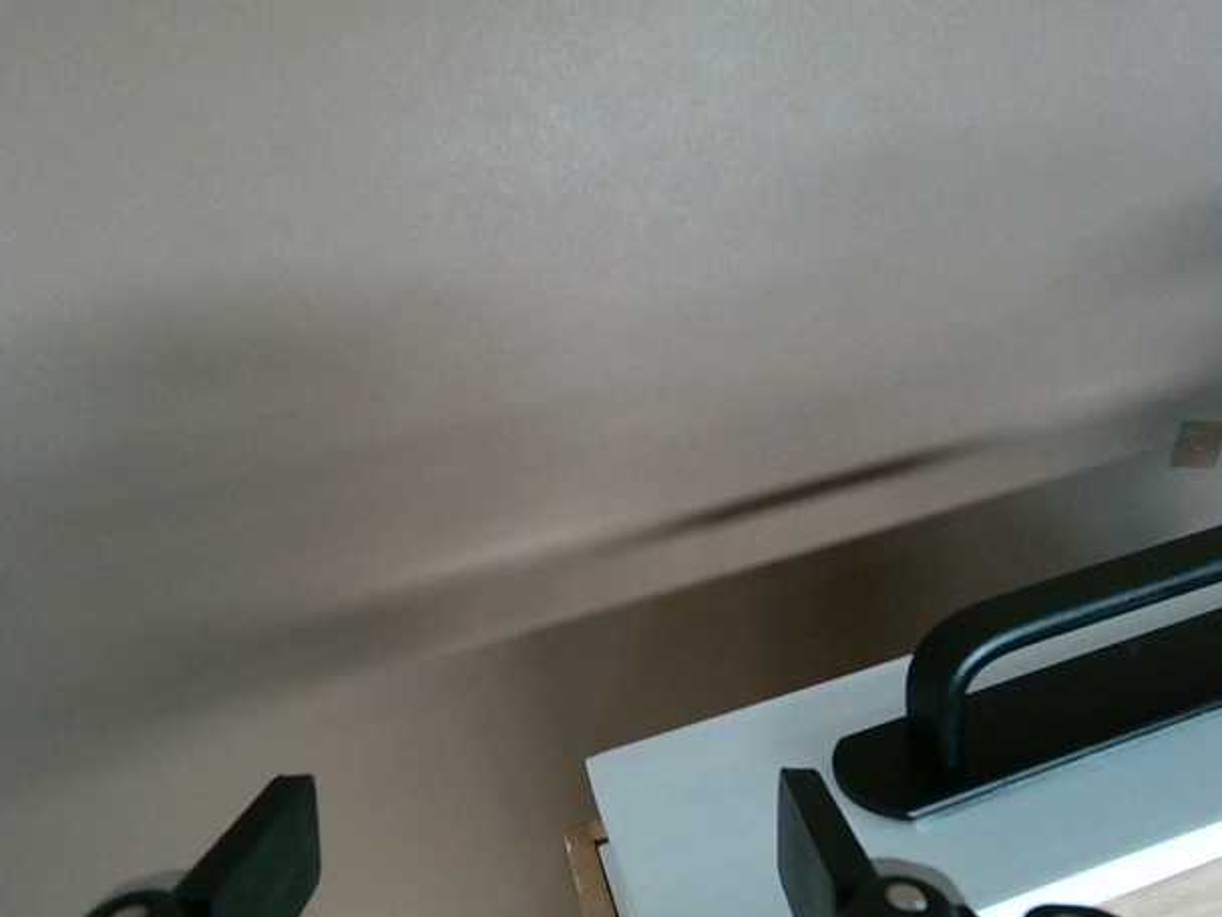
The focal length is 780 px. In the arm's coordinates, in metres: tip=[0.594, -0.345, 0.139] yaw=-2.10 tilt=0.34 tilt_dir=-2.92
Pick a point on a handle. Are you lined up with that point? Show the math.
Handle: pixel (993, 628)
Where the gripper would land: (484, 535)
Offset right in the image ≈ 0.104 m
Offset up in the image ≈ 0.022 m, ignoring height (the point only appears below the landing spot because of the viewpoint)
Image right, in the arm's axes = (cos(yaw), sin(yaw)) = (cos(-2.10), sin(-2.10)) = (-0.505, -0.863)
Image up, in the arm's axes = (-sin(yaw), cos(yaw)) = (0.863, -0.505)
Move = offset right × image right + offset up × image up = 0.104 × (-0.505, -0.863) + 0.022 × (0.863, -0.505) = (-0.034, -0.101) m
New position = tip + move = (0.594, -0.345) + (-0.034, -0.101) = (0.560, -0.446) m
Length of the move = √((-0.034)² + (-0.101)²) = 0.107 m
Lined up (within 0.02 m)? 0.107 ≥ 0.02, so no
